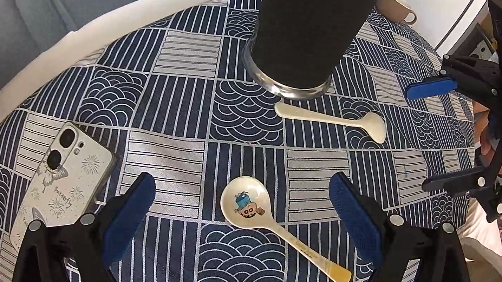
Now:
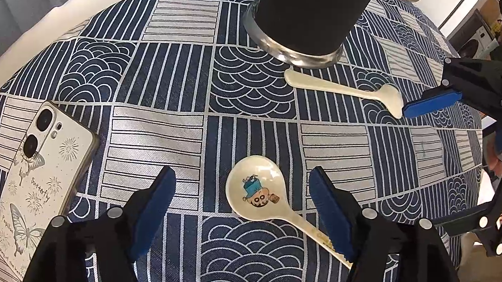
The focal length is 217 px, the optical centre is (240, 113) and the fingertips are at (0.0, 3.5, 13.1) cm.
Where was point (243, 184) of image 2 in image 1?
[235, 199]
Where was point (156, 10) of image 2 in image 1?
[164, 44]
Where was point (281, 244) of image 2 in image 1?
[265, 249]
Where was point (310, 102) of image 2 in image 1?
[297, 130]
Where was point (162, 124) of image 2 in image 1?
[170, 147]
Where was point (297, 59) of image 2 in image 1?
[287, 92]
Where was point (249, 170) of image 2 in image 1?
[240, 187]
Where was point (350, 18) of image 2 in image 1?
[336, 52]
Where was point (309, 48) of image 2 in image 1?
[298, 83]
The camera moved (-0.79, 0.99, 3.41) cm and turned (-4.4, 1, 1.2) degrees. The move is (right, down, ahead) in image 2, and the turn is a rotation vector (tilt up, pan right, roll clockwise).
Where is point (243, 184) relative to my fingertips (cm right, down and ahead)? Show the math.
In image 1: (235, 199)
Lens distortion: small
Corrected for the turn = (235, 199) rotated by (4.4, -1, -1.2) degrees = (233, 180)
Shift in x = 233 - 243 = -10 px
Pixels from centre = 233 - 240 = -7 px
Depth = (focal length * move right - pixels from centre * move ahead) / shift = (217 * (-0.79) - (-7) * 3.41) / (-10) = (-171.43 - (-23.87)) / (-10) = -147.56 / (-10) = 14.8 cm
Right of the camera ~ 0.2 cm
Down from the camera ~ 5.0 cm
Offset = (right, down, depth) - fingertips = (0.2, 5.0, 14.8) - (0.0, 3.5, 13.1) = (0.2, 1.5, 1.7) cm
If I closed now, would that point be between the fingertips? no
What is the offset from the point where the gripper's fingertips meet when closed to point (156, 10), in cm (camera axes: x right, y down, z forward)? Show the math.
In image 1: (164, 44)
Lens distortion: too large to triangulate
Depth ~ 20.9 cm
Right of the camera ~ -9.4 cm
Down from the camera ~ -11.5 cm
Offset = (right, down, depth) - fingertips = (-9.4, -11.5, 20.9) - (0.0, 3.5, 13.1) = (-9.4, -15.0, 7.8) cm
If I closed now, would that point be between the fingertips? no
